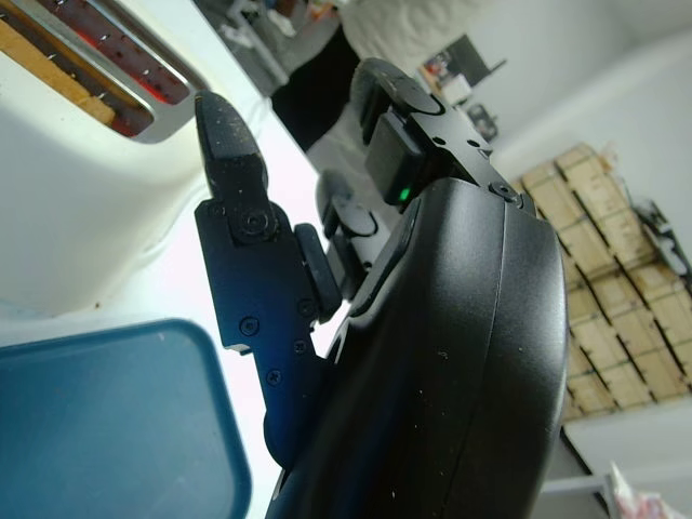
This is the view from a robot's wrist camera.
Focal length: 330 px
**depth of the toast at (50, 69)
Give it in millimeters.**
146 mm

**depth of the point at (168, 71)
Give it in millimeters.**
189 mm

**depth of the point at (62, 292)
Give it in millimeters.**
195 mm

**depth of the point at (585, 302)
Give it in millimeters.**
2831 mm

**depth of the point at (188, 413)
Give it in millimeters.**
248 mm

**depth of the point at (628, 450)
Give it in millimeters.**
2687 mm

